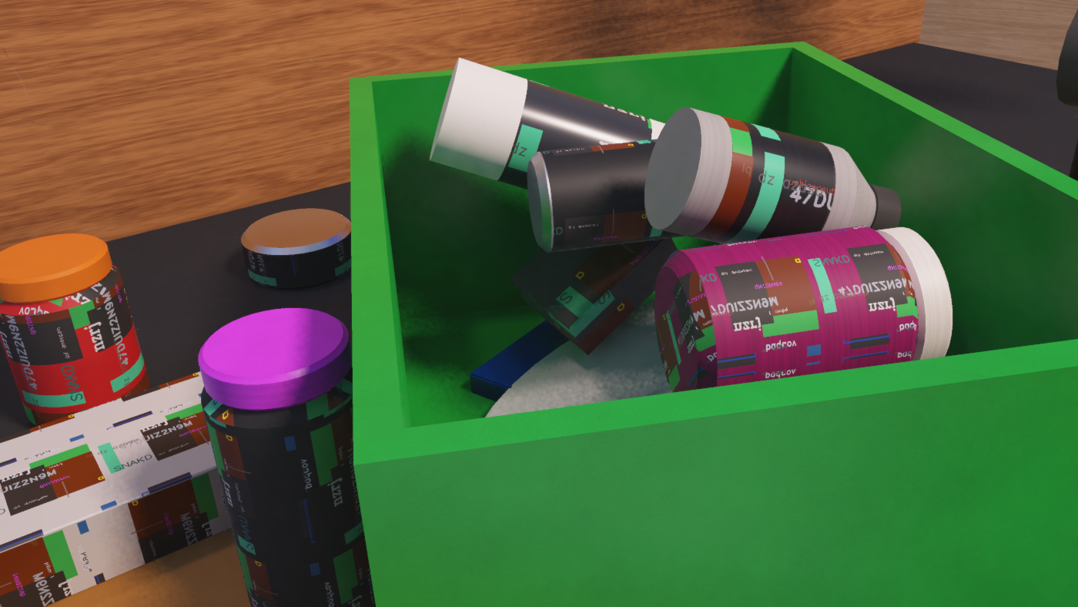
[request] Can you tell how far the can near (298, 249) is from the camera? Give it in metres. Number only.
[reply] 0.705
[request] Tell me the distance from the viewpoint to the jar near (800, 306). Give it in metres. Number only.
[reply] 0.373
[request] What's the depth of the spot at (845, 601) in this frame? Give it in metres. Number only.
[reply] 0.300
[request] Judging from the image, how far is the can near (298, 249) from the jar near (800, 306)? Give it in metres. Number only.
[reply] 0.437
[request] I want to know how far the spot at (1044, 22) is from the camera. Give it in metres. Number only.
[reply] 3.246
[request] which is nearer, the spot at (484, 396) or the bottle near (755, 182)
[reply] bottle near (755, 182)
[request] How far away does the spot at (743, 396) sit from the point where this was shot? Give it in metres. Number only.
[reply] 0.264
